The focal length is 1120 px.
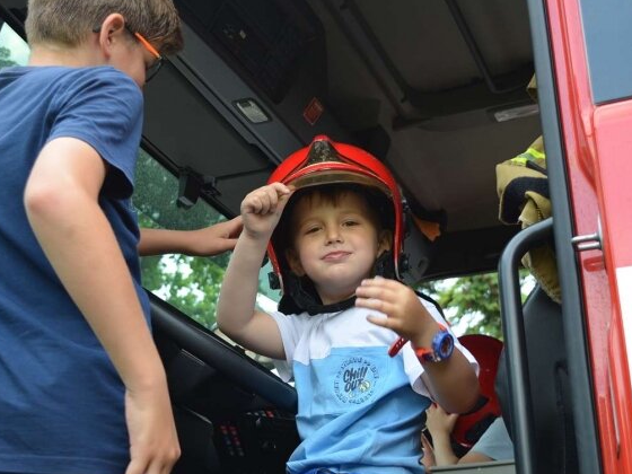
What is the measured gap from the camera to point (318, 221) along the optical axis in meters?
2.75

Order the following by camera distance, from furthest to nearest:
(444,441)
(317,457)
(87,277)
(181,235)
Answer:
(444,441)
(181,235)
(317,457)
(87,277)

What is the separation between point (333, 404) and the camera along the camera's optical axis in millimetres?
2463

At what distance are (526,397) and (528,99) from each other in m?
2.23

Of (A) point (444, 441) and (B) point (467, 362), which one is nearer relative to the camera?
(B) point (467, 362)

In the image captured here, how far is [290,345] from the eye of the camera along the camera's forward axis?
9.02ft

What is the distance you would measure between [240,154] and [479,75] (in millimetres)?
851

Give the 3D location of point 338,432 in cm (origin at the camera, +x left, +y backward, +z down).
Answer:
(-5, -240, 42)

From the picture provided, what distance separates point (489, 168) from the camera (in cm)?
410

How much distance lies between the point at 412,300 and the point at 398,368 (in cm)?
36

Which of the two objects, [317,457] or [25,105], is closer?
[25,105]

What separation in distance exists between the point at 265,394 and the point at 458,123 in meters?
1.55

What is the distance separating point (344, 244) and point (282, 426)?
1.51ft

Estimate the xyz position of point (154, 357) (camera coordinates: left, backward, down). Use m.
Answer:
(0.24, -1.63, 0.18)

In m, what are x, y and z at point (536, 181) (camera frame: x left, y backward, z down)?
(-0.40, -2.01, -0.10)

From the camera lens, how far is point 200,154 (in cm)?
348

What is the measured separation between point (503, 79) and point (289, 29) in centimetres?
81

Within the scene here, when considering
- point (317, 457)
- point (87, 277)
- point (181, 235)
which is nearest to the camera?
point (87, 277)

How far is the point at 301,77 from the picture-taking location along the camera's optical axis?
343 cm

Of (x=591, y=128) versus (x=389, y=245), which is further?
(x=389, y=245)

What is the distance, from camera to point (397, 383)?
243 centimetres

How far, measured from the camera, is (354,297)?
8.83 ft

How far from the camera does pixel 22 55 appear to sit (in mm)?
2908
